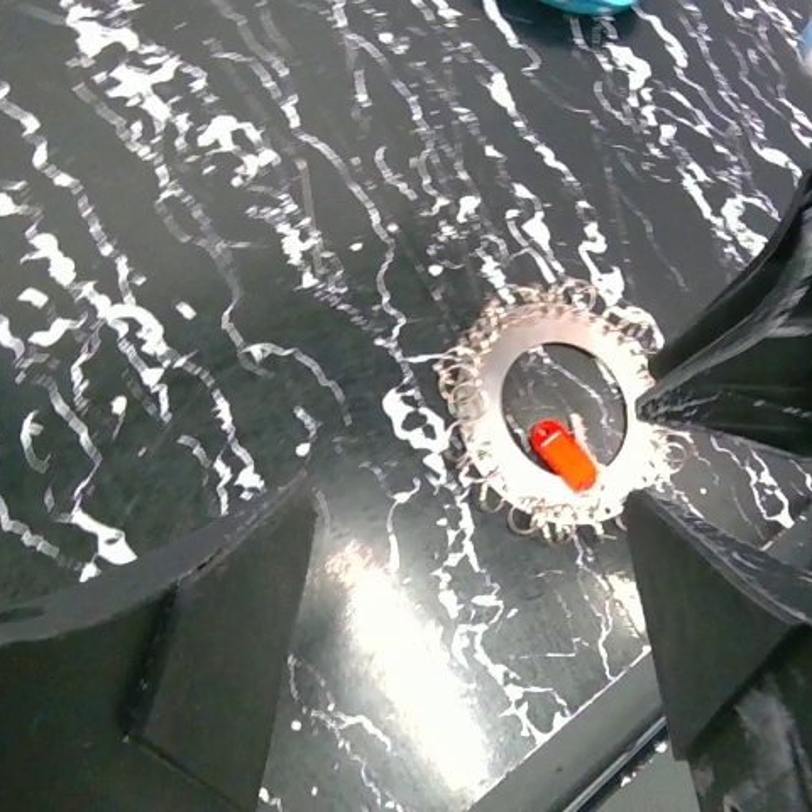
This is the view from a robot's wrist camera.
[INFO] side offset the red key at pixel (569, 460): right 5.1 centimeters
